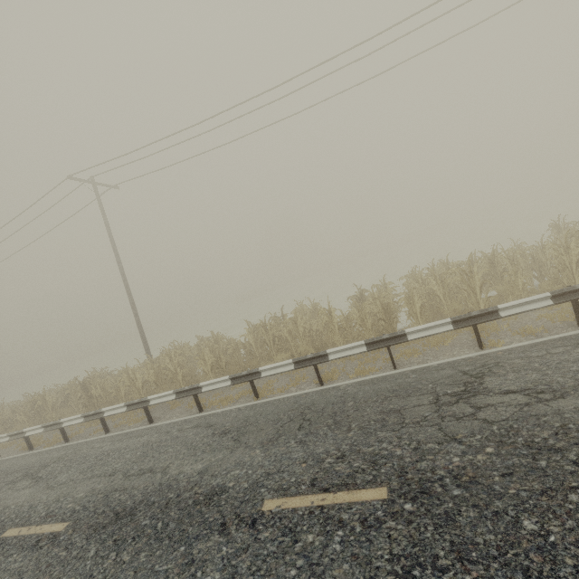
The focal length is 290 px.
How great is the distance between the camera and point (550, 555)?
8.20 ft

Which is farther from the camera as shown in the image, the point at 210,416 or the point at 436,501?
the point at 210,416

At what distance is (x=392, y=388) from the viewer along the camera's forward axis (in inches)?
244

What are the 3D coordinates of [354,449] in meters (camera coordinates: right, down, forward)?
(1.04, 2.57, 4.66)

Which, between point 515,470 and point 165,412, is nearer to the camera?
point 515,470

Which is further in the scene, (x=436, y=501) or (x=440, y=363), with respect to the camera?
(x=440, y=363)

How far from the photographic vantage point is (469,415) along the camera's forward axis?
451cm

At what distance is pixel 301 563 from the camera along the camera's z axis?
318 cm

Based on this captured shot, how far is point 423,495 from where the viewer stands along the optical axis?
345 centimetres

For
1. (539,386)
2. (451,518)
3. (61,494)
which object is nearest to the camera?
(451,518)

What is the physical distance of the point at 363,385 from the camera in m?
6.81

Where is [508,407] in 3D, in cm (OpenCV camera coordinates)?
(332, 179, 438)

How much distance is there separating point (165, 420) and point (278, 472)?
6331 mm

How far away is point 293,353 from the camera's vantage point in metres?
11.0

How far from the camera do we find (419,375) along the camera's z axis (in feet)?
20.9

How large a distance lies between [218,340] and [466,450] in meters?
10.6

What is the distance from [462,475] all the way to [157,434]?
7.63 metres

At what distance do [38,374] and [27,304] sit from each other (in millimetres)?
31289

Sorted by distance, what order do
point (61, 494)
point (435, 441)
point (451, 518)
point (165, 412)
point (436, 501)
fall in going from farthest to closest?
point (165, 412)
point (61, 494)
point (435, 441)
point (436, 501)
point (451, 518)

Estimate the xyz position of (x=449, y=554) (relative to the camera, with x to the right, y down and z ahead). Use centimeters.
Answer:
(153, 254, 277)
